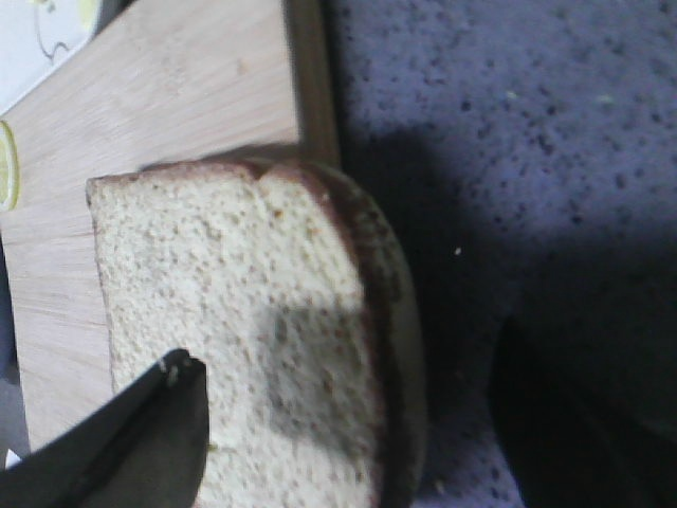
If you measured from the camera, would the surface at x=44, y=31 or the surface at x=646, y=224 be closer?

The surface at x=646, y=224

The surface at x=420, y=485 to the surface at x=480, y=273, how far? No need to be exact. Write numbers in words.

Seven centimetres

Give the depth of the surface at x=152, y=342 relative to the camera. No need to be exact. Write numbers in words.

Eighteen centimetres

Camera distance of the surface at x=353, y=427? No need to be exact. Write numbers in words.

Twelve centimetres

How far is the surface at x=480, y=273 from where the picture was taken? No need to be exact. Write numbers in words.

Thirteen centimetres

